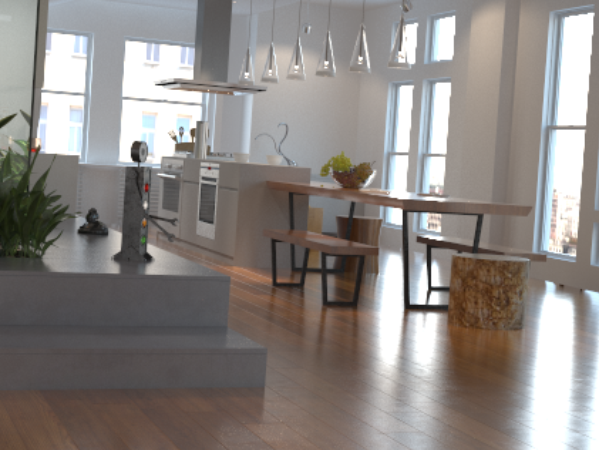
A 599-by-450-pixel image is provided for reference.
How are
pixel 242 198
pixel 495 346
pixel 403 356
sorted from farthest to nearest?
1. pixel 242 198
2. pixel 495 346
3. pixel 403 356

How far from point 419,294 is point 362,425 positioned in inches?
182

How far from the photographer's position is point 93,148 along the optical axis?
14.8m

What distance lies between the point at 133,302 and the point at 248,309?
2096 millimetres

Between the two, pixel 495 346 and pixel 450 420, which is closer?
pixel 450 420

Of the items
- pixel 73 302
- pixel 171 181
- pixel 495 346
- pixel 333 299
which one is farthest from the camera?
pixel 171 181

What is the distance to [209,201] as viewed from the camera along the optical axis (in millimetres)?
11105

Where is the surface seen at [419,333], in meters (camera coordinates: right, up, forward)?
(0.65, -0.59, 6.82)

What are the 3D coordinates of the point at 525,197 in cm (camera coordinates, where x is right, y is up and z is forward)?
(201, 25, 1108)

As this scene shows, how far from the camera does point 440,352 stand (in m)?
6.17

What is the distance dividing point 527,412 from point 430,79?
879 centimetres

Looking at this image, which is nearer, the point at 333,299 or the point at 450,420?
the point at 450,420

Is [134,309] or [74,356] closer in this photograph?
[74,356]

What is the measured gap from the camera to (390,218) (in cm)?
1425

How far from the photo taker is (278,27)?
48.4 feet

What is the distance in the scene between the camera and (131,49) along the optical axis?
49.1 feet

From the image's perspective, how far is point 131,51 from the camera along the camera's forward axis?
49.1 ft

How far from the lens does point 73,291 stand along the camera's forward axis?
5.35 metres

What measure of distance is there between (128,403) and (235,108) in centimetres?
1077

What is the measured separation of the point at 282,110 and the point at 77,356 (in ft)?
33.6

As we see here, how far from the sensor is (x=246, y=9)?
14.3 meters

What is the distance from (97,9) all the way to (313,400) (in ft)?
34.8

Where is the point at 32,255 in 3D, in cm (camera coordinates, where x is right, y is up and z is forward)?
(-121, -14, 600)
